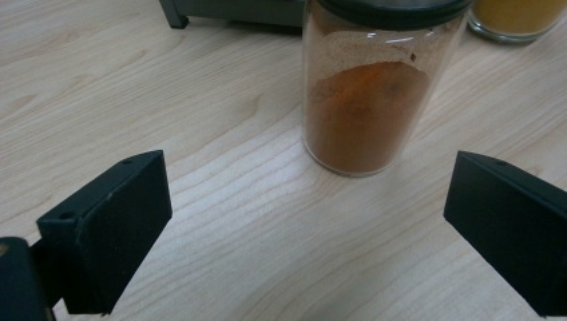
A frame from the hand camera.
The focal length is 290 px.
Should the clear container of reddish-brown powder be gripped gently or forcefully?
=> Gently
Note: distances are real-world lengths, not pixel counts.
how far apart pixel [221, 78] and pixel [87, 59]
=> around 10.9 cm
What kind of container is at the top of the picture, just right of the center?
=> Jar
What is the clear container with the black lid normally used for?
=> Storing dry ingredients
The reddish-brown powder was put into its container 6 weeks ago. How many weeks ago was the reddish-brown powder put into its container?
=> It was put in 6 weeks ago.
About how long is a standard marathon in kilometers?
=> About 42 kilometers
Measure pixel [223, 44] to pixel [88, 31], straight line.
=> around 11.8 cm
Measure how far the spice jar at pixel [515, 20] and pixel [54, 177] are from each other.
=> around 32.0 cm
